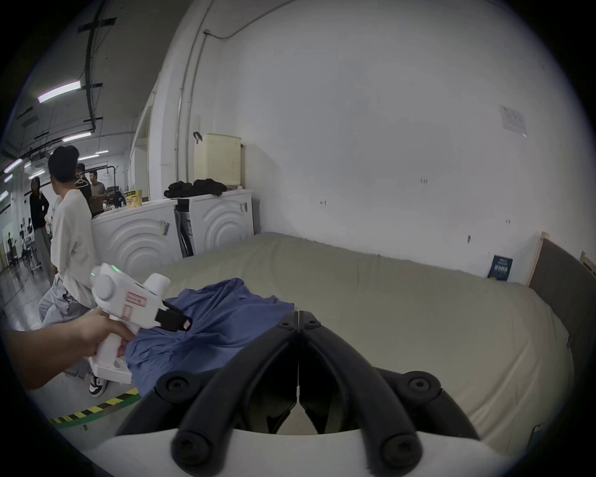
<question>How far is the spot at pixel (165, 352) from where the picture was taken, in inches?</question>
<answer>~12.5 in</answer>
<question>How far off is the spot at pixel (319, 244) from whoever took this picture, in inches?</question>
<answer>~44.2 in</answer>
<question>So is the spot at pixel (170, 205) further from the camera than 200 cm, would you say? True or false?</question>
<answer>False</answer>
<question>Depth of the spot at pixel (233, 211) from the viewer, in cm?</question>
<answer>~126.4 cm</answer>
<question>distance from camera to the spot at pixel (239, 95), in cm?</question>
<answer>~135.9 cm</answer>
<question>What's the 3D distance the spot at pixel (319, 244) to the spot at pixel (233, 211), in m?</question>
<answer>~0.688 m</answer>
